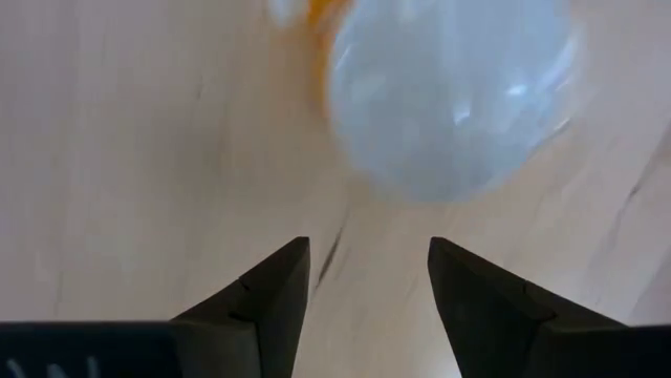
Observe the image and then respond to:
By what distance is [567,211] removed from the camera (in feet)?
0.55

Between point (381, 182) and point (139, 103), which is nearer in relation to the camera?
point (139, 103)

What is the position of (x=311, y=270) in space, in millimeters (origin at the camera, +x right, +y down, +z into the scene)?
(-12, 34, 151)

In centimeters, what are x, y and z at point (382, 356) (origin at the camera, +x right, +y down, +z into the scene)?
(2.3, 8.6, 17.8)

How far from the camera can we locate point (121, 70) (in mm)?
110

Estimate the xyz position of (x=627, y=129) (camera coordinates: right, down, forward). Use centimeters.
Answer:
(13.5, -2.9, 15.7)

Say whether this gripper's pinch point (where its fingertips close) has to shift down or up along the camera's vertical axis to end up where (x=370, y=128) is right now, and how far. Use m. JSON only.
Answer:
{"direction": "up", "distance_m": 0.044}

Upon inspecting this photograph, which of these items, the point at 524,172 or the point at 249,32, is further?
the point at 524,172

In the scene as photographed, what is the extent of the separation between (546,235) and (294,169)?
13.2cm

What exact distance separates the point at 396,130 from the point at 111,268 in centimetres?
12.5

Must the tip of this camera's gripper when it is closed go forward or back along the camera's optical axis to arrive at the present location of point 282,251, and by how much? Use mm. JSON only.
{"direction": "back", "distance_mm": 19}

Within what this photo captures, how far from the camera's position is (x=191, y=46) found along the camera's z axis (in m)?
0.11

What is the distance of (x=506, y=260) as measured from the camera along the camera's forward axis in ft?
0.56

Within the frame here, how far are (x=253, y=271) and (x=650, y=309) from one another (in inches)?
10.16

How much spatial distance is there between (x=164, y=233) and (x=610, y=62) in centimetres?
19.8

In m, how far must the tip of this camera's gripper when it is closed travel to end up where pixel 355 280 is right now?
0.05

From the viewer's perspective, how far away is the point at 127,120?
115mm

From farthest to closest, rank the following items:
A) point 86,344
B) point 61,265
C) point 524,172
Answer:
point 524,172 > point 61,265 > point 86,344

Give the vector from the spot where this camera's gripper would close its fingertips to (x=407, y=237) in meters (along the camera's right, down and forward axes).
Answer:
(0.021, 0.001, 0.045)

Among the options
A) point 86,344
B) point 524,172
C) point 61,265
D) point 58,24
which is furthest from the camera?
point 524,172

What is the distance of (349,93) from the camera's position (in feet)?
0.41

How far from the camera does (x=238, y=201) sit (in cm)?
13.3

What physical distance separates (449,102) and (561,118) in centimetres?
5.6

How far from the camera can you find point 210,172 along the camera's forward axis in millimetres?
127

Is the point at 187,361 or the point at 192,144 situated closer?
the point at 187,361

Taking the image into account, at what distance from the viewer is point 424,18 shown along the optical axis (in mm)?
122

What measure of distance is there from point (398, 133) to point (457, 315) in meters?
0.08
